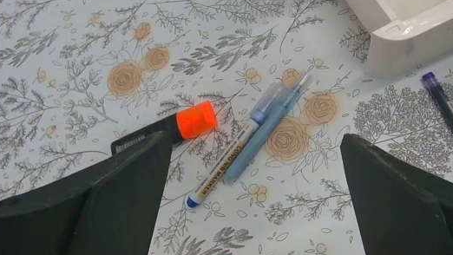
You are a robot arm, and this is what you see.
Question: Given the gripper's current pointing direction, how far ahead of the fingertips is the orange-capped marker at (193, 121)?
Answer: about 9.9cm

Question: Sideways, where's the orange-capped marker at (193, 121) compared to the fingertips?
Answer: 5.8cm left

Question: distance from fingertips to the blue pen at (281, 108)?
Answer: about 15.1cm

